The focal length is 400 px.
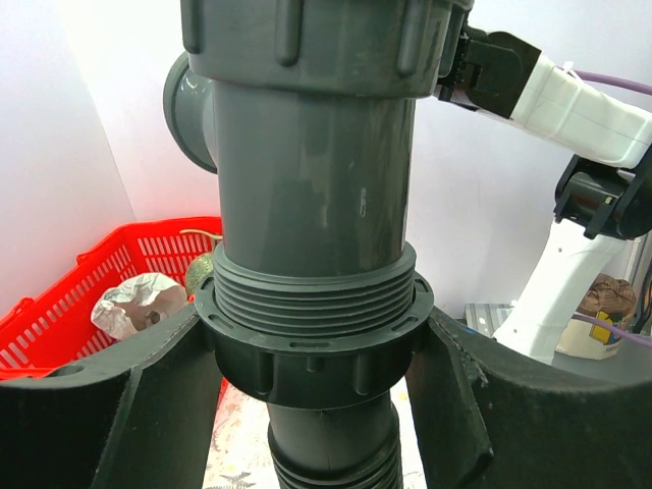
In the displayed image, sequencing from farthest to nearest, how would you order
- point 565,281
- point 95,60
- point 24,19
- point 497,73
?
point 95,60
point 24,19
point 565,281
point 497,73

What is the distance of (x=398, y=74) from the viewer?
0.078 meters

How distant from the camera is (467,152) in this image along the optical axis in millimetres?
712

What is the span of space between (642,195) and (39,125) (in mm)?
900

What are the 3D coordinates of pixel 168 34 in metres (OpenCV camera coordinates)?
(-0.269, -0.386, 0.713)

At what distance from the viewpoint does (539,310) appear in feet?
1.609

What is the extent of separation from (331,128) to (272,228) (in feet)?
0.083

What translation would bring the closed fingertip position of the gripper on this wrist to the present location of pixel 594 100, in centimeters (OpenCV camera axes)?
(25.5, -15.3, 21.2)

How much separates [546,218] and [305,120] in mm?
787

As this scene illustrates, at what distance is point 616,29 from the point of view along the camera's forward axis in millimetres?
591

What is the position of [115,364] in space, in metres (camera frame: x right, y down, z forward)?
(-0.040, 0.023, 0.079)

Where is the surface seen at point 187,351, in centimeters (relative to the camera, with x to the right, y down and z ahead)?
(-3.3, 2.6, 10.0)

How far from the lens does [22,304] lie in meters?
0.650

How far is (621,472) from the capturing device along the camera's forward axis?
0.044 m

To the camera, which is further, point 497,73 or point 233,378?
point 497,73

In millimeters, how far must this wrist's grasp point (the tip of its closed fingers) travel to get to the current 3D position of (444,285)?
754

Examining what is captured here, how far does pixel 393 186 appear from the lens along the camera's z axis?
0.092 metres

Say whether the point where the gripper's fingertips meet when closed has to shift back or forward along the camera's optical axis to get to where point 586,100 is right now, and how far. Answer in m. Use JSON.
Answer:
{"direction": "forward", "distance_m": 0.210}

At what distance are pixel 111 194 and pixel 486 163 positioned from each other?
774 mm

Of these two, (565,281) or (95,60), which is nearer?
(565,281)

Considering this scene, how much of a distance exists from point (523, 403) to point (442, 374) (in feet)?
0.123

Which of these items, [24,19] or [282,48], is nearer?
[282,48]

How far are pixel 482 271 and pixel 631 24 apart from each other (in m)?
0.461

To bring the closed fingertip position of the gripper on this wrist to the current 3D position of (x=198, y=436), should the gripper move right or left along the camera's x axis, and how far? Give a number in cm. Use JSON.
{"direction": "left", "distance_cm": 3.2}

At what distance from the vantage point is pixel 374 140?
0.083m

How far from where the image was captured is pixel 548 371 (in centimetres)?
7.7

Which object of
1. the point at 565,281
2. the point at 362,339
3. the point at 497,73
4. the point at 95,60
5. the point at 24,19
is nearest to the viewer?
the point at 362,339
